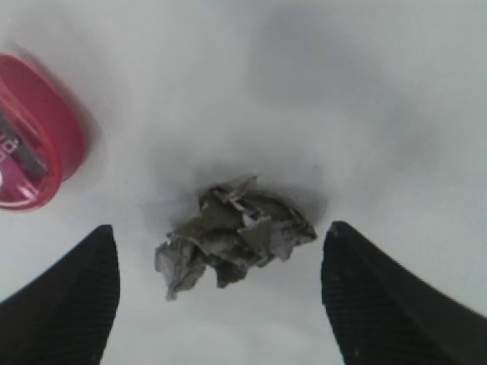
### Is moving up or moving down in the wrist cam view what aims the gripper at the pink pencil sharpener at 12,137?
Up, as the camera sees it.

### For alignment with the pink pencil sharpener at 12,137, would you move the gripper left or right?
Left, as far as I can tell.

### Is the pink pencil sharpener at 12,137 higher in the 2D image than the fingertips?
Yes.

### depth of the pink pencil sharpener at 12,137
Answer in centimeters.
Depth: 11.2cm.

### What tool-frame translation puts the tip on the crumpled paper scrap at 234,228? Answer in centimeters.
Travel 0.5cm to the right, 0.2cm up and 0.1cm forward.

